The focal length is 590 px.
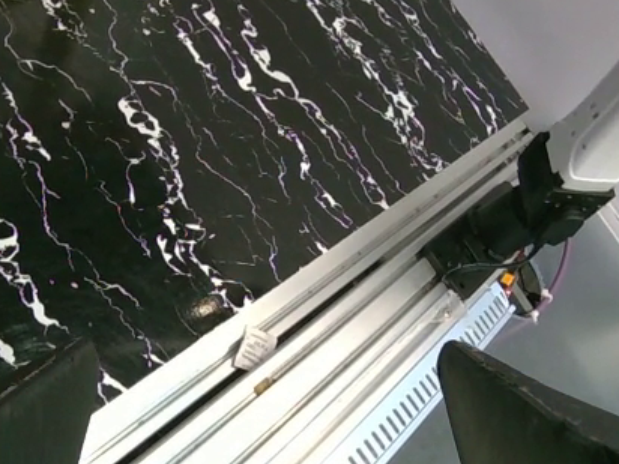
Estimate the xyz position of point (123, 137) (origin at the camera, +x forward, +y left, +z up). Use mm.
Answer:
(477, 151, 77)

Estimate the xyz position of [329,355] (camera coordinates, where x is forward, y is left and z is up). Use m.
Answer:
(0.492, -0.017, -0.105)

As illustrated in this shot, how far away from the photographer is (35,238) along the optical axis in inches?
15.75

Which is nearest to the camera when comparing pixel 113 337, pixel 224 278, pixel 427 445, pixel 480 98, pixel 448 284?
pixel 113 337

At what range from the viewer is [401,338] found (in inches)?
21.36

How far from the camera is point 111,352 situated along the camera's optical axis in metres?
0.394

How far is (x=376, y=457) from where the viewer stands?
471mm

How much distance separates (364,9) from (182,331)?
497mm

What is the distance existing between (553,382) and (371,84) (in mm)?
386

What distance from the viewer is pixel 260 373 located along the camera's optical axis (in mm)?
449

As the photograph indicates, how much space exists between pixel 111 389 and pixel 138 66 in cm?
28.5

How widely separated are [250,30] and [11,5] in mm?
230

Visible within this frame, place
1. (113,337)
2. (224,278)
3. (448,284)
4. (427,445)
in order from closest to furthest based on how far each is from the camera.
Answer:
(113,337) → (224,278) → (427,445) → (448,284)

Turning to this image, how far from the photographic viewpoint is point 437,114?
2.408ft

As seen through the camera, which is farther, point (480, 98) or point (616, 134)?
point (480, 98)

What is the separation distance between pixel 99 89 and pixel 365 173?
0.272m

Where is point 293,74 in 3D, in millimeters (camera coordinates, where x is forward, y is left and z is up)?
(622, 17, 162)

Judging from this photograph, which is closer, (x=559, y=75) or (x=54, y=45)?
(x=54, y=45)

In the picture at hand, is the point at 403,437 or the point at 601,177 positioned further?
the point at 601,177

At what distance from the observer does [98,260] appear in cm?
41.8

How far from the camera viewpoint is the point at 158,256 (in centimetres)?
44.6

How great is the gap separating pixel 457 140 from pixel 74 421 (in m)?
0.667

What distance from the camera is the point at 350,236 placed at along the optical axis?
567mm
